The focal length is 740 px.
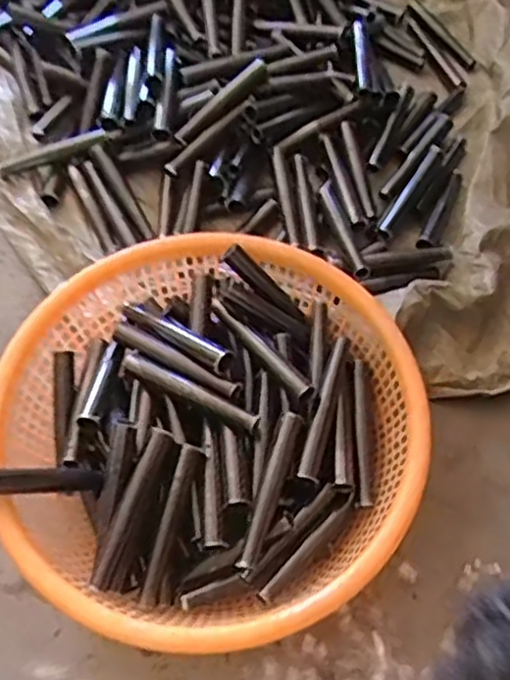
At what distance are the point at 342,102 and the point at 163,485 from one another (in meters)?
0.55

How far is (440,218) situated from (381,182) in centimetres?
9.0

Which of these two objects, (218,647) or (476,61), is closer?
(218,647)

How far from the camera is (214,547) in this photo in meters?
0.66

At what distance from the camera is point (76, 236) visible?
0.94 m

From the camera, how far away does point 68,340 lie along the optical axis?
2.538 ft

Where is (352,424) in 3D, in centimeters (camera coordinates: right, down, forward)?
(9.8, 8.5, 73.7)

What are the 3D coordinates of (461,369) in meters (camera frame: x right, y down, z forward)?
(0.231, 0.033, 0.821)

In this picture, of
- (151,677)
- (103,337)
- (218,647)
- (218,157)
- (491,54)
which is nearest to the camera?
(218,647)

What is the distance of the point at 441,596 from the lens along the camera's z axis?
2.316 feet

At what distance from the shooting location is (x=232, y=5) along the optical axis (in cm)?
101.7

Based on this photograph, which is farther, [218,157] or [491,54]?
[491,54]

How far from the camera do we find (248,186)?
0.93 metres

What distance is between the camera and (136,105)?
927 mm

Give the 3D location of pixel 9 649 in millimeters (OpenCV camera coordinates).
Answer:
(-237, 298, 706)

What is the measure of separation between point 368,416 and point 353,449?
0.04 m

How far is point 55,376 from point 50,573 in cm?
21.5

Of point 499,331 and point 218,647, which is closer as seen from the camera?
point 218,647

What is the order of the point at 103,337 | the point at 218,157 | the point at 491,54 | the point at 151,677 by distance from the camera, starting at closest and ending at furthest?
the point at 151,677
the point at 103,337
the point at 218,157
the point at 491,54

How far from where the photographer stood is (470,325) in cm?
83.0

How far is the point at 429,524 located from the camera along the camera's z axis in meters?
0.74

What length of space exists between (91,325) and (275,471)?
0.27 meters

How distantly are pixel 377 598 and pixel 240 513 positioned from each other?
16.2 centimetres
